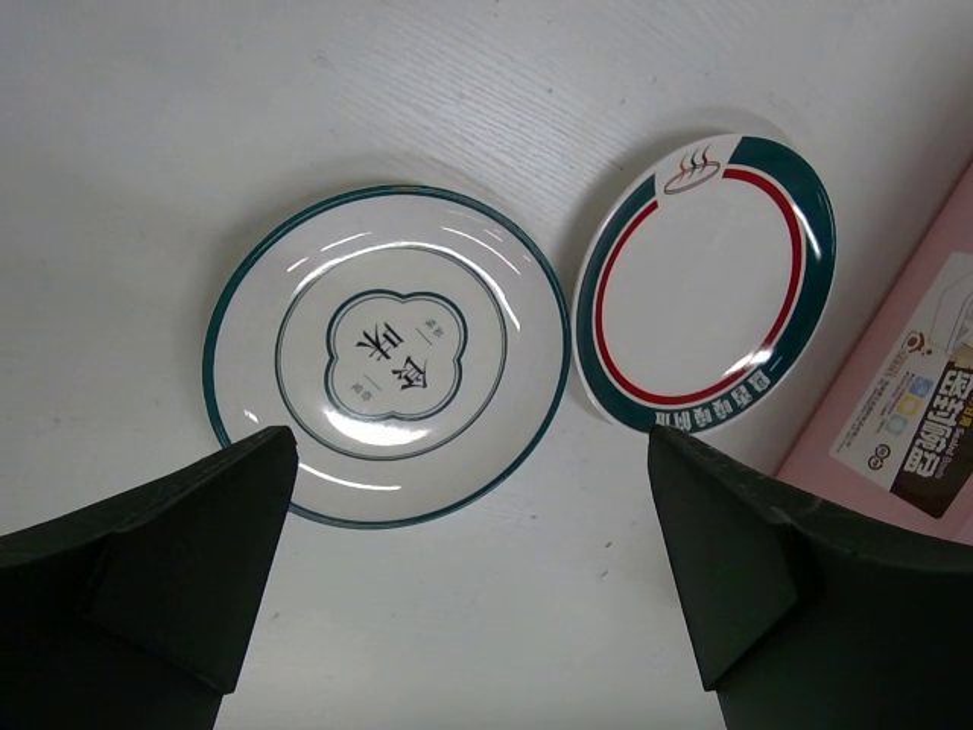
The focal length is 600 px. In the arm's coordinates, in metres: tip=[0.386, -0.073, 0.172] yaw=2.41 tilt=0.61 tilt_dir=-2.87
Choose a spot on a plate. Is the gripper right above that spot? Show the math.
Plate: pixel (393, 326)
Where the gripper would land: (366, 295)
Offset right in the image ≈ 0.011 m
Offset up in the image ≈ -0.017 m
Image right, in the arm's axes = (cos(yaw), sin(yaw)) = (cos(2.41), sin(2.41)) = (-0.744, 0.668)
Image up, in the arm's axes = (-sin(yaw), cos(yaw)) = (-0.668, -0.744)
Move = offset right × image right + offset up × image up = 0.011 × (-0.744, 0.668) + (-0.017) × (-0.668, -0.744) = (0.003, 0.020) m
Goal = tip + move = (0.386, -0.073) + (0.003, 0.020) = (0.389, -0.053) m
Length of the move = √(0.003² + 0.020²) = 0.02022 m
Lined up (within 0.02 m)? 0.02022 ≥ 0.02, so no
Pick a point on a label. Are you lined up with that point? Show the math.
Label: pixel (906, 437)
Where the gripper would land: (366, 295)
Offset right in the image ≈ 0.305 m
Offset up in the image ≈ -0.102 m
Image right, in the arm's axes = (cos(yaw), sin(yaw)) = (cos(2.41), sin(2.41)) = (-0.744, 0.668)
Image up, in the arm's axes = (-sin(yaw), cos(yaw)) = (-0.668, -0.744)
Move = offset right × image right + offset up × image up = 0.305 × (-0.744, 0.668) + (-0.102) × (-0.668, -0.744) = (-0.159, 0.280) m
Goal = tip + move = (0.386, -0.073) + (-0.159, 0.280) = (0.227, 0.207) m
Length of the move = √((-0.159)² + 0.280²) = 0.322 m
Lined up (within 0.02 m)? 0.322 ≥ 0.02, so no
